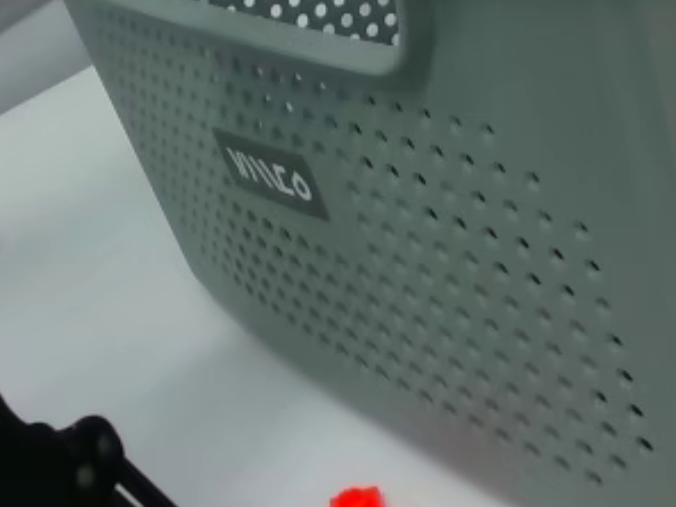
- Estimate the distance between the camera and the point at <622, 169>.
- 11 inches.
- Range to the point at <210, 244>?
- 19 inches.
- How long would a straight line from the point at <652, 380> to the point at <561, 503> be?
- 3 inches.
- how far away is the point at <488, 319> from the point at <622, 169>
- 3 inches.
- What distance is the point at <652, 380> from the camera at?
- 12 inches.
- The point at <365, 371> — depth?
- 17 inches.
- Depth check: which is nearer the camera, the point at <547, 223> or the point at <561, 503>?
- The point at <547, 223>.
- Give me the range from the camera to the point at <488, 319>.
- 14 inches.
